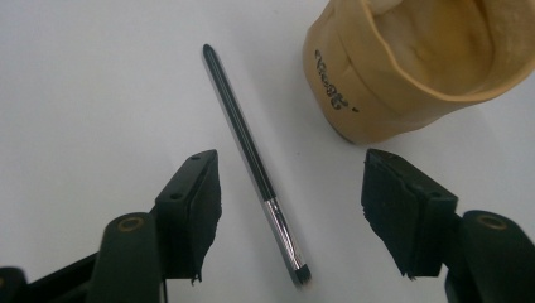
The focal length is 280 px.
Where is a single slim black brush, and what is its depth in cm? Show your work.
Pixel: (251, 152)
Opposite edges: (203, 45), (304, 283)
Size in the image = sqrt((304 - 203)^2 + (283 - 45)^2) = 259 px
Actual size: about 15.4 cm
Distance = focal length * actual size / size in the image = 280 * 15.4 / 259 = 16.6 cm
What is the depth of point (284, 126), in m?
0.17
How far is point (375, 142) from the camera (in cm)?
15.5
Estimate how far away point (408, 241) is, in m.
0.07
